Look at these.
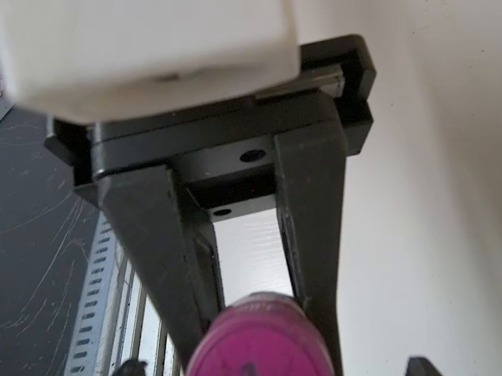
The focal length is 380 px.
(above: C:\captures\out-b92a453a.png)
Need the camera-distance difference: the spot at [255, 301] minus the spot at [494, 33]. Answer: about -21.8 centimetres
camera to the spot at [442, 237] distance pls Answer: about 26.8 centimetres
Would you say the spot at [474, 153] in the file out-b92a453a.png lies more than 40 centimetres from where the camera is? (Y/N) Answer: N
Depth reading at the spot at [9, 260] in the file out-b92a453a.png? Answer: about 49.8 centimetres
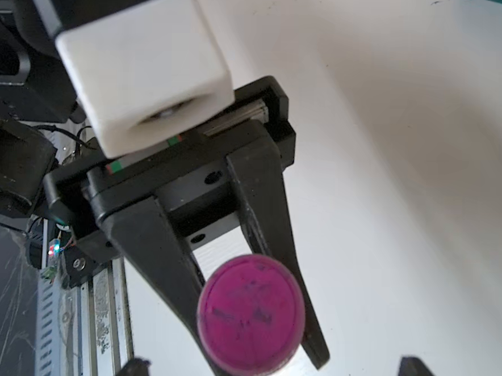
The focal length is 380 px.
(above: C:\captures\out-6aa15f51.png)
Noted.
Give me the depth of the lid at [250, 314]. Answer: about 12.5 centimetres
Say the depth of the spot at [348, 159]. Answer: about 34.4 centimetres
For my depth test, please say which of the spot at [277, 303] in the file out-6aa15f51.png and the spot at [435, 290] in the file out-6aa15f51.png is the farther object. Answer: the spot at [435, 290] in the file out-6aa15f51.png
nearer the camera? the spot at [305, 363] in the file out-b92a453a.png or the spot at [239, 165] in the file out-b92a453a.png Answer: the spot at [305, 363] in the file out-b92a453a.png
